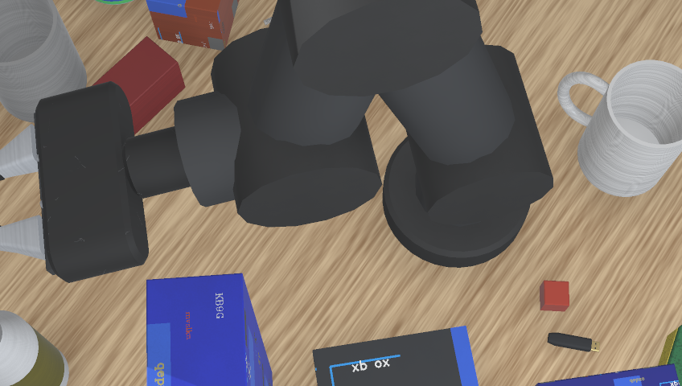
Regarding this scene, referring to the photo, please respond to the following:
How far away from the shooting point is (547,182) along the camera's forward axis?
28.55 inches

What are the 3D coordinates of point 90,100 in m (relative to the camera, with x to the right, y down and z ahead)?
(-0.165, -0.061, 0.675)

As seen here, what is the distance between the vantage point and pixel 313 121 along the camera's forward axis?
58.5cm

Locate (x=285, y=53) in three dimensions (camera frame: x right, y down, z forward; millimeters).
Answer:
(-29, -75, 546)

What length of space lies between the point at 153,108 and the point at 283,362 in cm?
24.9

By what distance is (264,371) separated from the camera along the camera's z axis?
72.0 cm

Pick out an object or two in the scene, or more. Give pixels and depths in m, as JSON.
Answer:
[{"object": "plug", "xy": [573, 342], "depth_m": 0.822}]

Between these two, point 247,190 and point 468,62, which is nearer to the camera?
point 468,62

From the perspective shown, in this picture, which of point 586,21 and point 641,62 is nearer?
point 641,62

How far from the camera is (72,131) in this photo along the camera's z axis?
0.668 m

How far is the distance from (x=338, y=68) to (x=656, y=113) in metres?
0.457

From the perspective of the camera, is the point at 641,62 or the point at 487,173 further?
the point at 641,62

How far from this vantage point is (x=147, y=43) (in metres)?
0.873

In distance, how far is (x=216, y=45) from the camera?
36.13 inches

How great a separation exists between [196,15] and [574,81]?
322 millimetres

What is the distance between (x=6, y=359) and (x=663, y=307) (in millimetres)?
514

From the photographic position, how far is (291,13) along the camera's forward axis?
1.577 ft

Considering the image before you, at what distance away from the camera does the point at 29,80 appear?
829 mm
